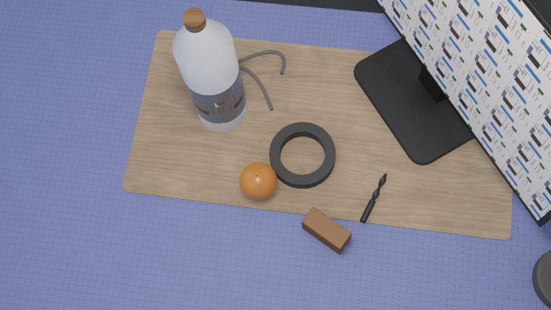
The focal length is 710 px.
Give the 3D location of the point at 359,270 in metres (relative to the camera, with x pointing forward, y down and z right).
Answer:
(1.139, 0.185, 0.134)

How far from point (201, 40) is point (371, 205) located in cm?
39.7

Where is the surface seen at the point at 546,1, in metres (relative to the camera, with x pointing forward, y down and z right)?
(2.000, -0.432, 0.763)

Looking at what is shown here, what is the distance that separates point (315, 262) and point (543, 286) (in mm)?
351

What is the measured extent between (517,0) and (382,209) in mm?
467

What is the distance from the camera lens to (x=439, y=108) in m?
1.209

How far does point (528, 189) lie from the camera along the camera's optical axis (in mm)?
1023

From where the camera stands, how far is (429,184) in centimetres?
117.6

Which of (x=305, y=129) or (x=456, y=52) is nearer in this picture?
(x=456, y=52)

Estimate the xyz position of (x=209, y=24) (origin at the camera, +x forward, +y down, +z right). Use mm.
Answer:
(979, -179, -90)

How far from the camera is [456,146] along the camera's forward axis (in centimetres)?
118.5

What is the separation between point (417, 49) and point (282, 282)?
16.93 inches

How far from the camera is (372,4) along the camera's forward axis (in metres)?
2.029

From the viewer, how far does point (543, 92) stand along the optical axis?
0.845 metres

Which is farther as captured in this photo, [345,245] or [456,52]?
[345,245]

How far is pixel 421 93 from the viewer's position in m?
1.220

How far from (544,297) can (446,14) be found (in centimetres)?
45.7

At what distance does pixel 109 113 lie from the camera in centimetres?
125.6

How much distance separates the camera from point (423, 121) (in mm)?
1203

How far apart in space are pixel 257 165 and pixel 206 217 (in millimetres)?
126
